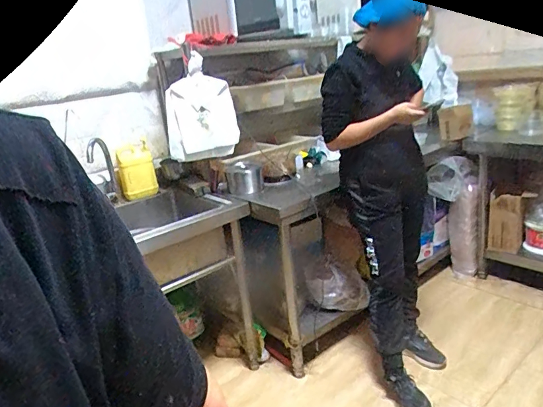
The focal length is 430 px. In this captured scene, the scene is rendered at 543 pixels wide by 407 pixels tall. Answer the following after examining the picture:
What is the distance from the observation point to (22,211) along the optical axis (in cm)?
19.7

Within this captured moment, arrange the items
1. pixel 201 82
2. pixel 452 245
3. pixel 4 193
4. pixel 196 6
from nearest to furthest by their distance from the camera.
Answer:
pixel 4 193 → pixel 201 82 → pixel 196 6 → pixel 452 245

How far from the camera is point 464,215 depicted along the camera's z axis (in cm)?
222.9

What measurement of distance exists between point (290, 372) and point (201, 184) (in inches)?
36.10

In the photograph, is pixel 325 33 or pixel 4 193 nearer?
pixel 4 193

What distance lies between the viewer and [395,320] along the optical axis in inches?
73.81

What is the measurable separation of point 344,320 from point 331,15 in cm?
151.5

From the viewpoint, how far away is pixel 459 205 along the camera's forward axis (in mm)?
2226

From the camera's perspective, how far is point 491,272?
2330 millimetres

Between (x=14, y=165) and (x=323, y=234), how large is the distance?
192.4 centimetres

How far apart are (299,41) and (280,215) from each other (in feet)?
3.495

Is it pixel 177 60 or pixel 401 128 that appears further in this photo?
pixel 177 60

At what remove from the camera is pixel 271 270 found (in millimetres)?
1655

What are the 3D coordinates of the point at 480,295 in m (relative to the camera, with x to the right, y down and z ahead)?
(1.109, 0.486, 2.257)

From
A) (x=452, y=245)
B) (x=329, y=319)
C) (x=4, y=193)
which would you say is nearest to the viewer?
(x=4, y=193)

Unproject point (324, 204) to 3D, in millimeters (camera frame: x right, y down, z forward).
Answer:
(250, 5, 2012)

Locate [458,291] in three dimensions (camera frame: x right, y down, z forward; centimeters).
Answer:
(101.9, 47.7, 231.5)

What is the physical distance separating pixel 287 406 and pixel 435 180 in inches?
51.22

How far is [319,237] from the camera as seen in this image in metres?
2.073

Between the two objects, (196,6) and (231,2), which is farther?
(196,6)

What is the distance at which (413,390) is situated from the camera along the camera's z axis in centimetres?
159.0

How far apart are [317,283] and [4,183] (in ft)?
5.906

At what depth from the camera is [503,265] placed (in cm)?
226.4
